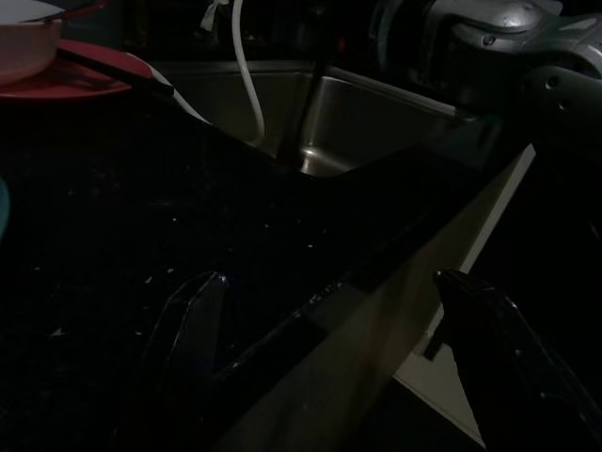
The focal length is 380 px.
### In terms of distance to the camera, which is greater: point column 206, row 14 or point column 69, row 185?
Point column 206, row 14, by depth.

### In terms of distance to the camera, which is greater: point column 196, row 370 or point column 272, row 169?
Point column 272, row 169, by depth.

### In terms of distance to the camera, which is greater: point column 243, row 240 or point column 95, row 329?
Point column 243, row 240, by depth.

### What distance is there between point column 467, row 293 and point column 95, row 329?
I get 0.124 m.

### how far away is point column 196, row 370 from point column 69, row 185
~0.170 m

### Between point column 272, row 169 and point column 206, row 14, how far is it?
They're about 0.467 m apart.

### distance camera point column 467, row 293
0.090 m, roughly.

